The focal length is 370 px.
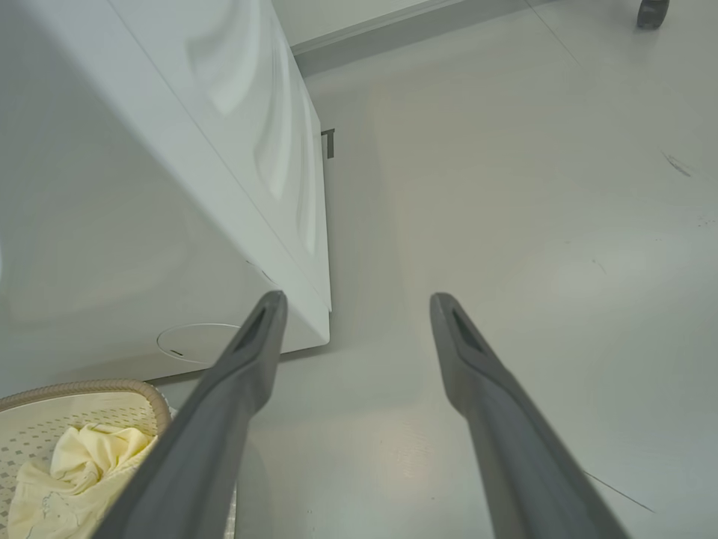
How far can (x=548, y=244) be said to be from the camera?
1.488 feet

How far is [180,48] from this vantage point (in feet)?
0.743

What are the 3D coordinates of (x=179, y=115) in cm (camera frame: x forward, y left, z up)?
(21.2, 10.8, 9.2)

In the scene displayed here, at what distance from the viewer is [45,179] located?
0.604 ft

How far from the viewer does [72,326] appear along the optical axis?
0.313 m

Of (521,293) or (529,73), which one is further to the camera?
(529,73)

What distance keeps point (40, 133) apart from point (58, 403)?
299 mm

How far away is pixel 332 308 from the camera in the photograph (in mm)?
478

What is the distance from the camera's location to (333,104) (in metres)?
0.753

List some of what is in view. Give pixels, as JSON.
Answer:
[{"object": "dark wheel", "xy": [651, 12]}]

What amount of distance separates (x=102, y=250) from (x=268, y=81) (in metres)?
0.266

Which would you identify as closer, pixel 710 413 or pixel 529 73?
pixel 710 413

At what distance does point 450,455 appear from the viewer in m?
0.354

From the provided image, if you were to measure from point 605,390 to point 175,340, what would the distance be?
42.2 centimetres

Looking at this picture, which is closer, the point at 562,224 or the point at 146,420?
the point at 146,420

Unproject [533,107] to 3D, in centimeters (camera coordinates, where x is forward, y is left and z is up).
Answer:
(59.5, -27.8, 25.9)

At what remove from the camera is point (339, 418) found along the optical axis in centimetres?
39.9

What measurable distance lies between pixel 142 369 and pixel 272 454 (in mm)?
184
